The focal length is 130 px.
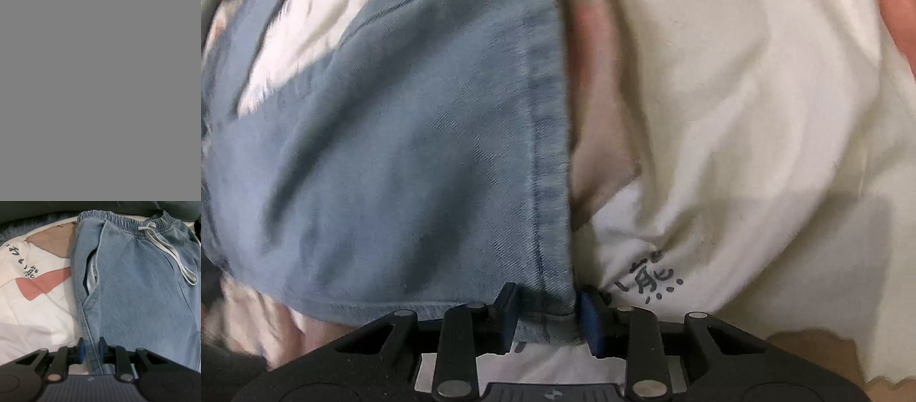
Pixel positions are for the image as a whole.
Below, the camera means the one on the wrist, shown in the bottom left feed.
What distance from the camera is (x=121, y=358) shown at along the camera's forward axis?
0.253 feet

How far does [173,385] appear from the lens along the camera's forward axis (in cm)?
4.4

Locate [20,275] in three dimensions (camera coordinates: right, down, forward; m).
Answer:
(-0.110, -0.040, 0.147)

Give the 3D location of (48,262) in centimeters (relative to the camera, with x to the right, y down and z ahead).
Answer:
(-7.5, -5.8, 16.8)

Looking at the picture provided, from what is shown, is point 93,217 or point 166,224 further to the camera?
point 166,224

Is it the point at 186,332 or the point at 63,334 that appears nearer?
the point at 63,334

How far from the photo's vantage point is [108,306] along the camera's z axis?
0.166 metres

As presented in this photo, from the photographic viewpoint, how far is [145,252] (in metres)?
0.213

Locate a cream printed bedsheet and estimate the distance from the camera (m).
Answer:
[8,302], 0.131 m

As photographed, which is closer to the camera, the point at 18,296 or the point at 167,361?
the point at 167,361

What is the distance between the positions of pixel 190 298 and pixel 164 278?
0.098 meters

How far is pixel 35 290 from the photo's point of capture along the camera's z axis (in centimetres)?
15.1

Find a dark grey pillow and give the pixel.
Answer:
(75,204)

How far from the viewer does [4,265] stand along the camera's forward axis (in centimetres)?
13.8

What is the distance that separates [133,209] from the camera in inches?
9.46

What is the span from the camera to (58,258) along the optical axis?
175mm

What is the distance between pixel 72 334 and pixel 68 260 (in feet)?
0.356

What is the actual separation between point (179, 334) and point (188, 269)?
7.12 inches

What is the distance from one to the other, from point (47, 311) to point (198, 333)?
0.297 m
